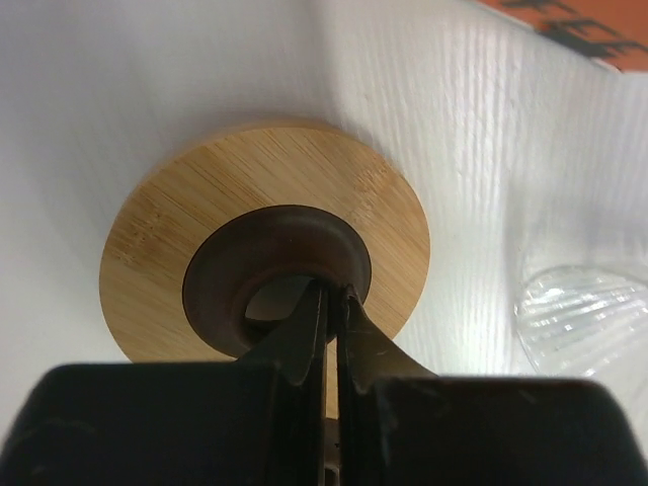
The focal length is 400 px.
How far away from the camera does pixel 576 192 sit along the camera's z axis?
164 mm

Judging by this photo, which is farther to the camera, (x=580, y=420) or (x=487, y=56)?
(x=487, y=56)

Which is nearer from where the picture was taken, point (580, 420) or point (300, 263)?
point (580, 420)

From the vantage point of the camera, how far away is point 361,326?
0.100 metres

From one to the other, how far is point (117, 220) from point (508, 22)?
139mm

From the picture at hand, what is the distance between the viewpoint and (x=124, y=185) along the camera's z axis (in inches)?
5.48

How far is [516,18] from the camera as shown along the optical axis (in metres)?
0.125

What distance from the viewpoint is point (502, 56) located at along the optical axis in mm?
134

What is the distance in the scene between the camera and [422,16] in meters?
0.125

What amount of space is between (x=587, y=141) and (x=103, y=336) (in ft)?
0.706

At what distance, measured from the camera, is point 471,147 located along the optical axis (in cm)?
14.8

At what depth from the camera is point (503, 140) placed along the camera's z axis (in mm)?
149

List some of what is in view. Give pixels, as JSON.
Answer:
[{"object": "wooden ring", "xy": [204, 203]}]

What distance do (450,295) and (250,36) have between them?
134 millimetres

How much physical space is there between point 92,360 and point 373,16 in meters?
0.180

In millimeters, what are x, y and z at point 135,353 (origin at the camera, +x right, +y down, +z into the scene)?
(-69, 39, 139)

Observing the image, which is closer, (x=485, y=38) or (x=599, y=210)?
(x=485, y=38)

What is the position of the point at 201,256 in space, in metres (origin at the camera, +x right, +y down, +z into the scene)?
(-0.041, 0.004, 0.127)
